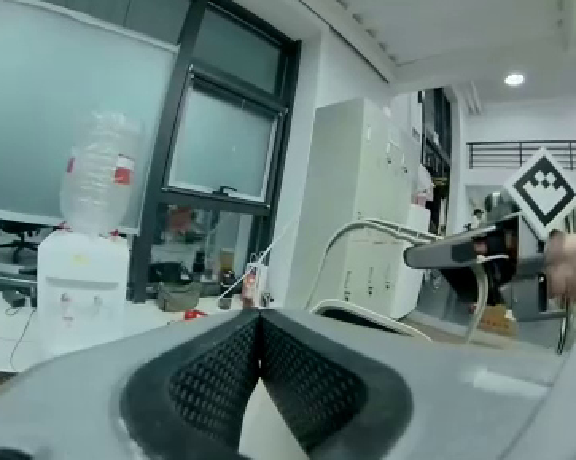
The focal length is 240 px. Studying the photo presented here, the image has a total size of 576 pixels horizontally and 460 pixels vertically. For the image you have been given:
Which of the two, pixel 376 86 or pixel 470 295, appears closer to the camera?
pixel 470 295

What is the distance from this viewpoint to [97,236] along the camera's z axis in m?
0.707

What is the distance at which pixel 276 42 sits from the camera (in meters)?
1.724

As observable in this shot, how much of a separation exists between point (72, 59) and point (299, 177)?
5.419ft

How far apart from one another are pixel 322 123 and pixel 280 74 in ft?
2.465

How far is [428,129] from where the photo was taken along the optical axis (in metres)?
4.500

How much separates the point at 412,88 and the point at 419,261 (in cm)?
296.2

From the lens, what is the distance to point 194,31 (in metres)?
1.159

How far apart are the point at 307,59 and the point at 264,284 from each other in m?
1.848

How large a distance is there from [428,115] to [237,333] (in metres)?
5.979

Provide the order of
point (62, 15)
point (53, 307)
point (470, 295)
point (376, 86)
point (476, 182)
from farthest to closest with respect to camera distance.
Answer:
point (476, 182), point (376, 86), point (62, 15), point (53, 307), point (470, 295)

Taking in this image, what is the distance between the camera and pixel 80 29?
74.9 centimetres

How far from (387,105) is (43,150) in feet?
10.175

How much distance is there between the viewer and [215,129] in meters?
1.504

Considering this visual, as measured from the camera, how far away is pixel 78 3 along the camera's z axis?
0.704m

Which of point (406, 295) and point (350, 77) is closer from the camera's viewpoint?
point (350, 77)

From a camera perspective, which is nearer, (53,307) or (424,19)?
(53,307)

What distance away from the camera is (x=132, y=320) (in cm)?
109.1

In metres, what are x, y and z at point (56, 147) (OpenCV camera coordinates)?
(-1.215, -0.399, 0.869)

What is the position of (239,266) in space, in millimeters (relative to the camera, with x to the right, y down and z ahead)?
(-417, 326, 2066)

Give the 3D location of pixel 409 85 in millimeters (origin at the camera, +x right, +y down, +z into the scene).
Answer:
(1433, -1582, 2301)

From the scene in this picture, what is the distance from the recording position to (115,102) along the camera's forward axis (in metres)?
1.023

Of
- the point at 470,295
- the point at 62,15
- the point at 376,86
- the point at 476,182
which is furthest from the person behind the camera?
the point at 476,182
